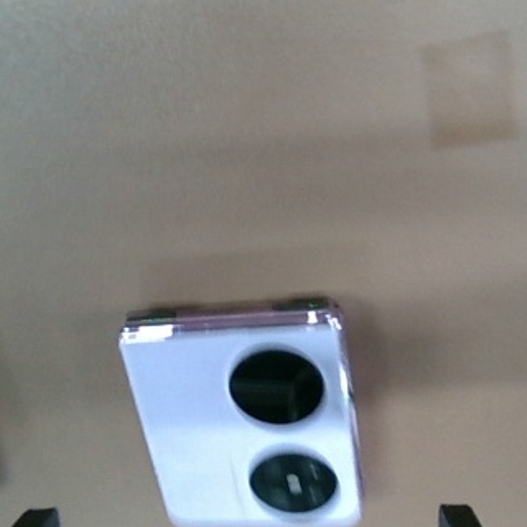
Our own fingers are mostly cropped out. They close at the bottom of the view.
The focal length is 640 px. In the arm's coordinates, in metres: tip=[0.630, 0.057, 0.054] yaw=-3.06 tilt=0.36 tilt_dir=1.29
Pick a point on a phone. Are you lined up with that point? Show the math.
Phone: pixel (242, 389)
Going straight down, the gripper lands at: (280, 407)
Offset right in the image ~ -0.012 m
Offset up in the image ~ 0.006 m
Image right, in the arm's axes = (cos(yaw), sin(yaw)) = (cos(-3.06), sin(-3.06)) = (-0.997, -0.082)
Image up, in the arm's axes = (-sin(yaw), cos(yaw)) = (0.082, -0.997)
Move = offset right * image right + offset up * image up = -0.012 * (-0.997, -0.082) + 0.006 * (0.082, -0.997) = (0.012, -0.005) m
Target = tip + move = (0.630, 0.057) + (0.012, -0.005) = (0.642, 0.052) m
Length of the move = sqrt(0.012**2 + (-0.005)**2) = 0.013 m
Lined up (within 0.02 m)? 0.013 < 0.02, so yes
